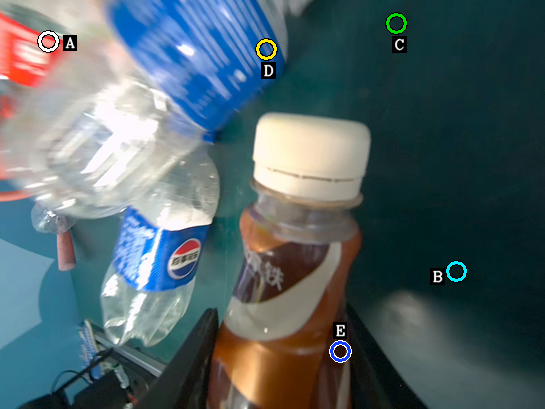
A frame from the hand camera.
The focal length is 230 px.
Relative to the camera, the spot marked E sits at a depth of 7.1 centimetres.
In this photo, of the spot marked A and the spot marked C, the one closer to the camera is the spot marked C.
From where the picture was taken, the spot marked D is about 8.7 centimetres away.
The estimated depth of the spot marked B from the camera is 10.0 centimetres.
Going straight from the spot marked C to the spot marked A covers 18.7 centimetres.
